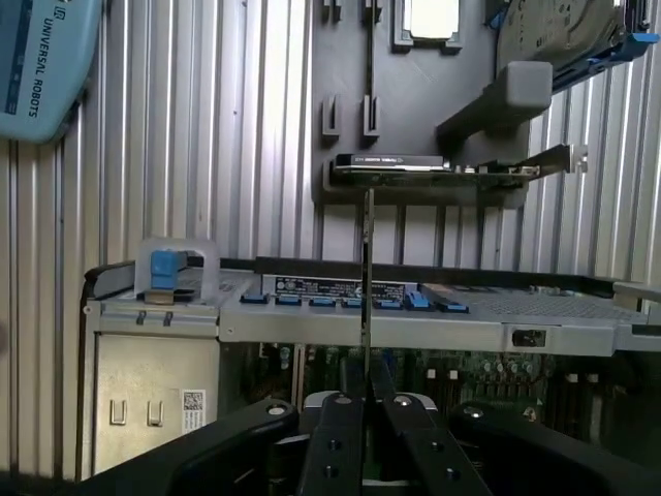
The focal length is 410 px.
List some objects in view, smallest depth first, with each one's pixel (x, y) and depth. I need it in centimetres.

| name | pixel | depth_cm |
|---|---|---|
| metal server chassis | [116, 327] | 21.5 |
| hard drive | [580, 39] | 26.6 |

